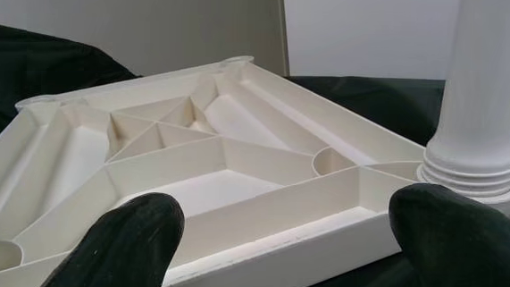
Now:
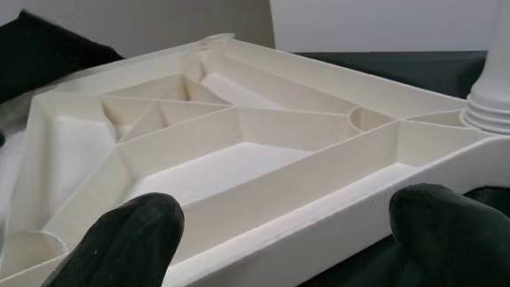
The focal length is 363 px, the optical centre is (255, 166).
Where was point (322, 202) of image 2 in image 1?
[299, 231]
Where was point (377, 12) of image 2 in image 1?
[370, 41]
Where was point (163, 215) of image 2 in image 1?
on the gripper
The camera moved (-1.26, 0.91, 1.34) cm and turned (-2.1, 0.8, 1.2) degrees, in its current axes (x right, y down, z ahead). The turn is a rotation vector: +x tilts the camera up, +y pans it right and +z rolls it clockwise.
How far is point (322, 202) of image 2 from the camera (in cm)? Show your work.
In image 1: (299, 231)
Lens distortion: small
Corrected for the turn = (299, 231) rotated by (2.1, -0.8, -1.2) degrees = (295, 216)
Shift in x = 295 - 322 = -27 px
Pixels from centre = 295 - 255 = 40 px
Depth = (focal length * move right - pixels from centre * move ahead) / shift = (363 * (-1.26) - 40 * 1.34) / (-27) = (-457.38 - 53.6) / (-27) = -510.98 / (-27) = 18.9 cm
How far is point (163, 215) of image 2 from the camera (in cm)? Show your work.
In image 1: it moves with the camera, so can't triangulate
Depth by eye ≈ 8.6 cm
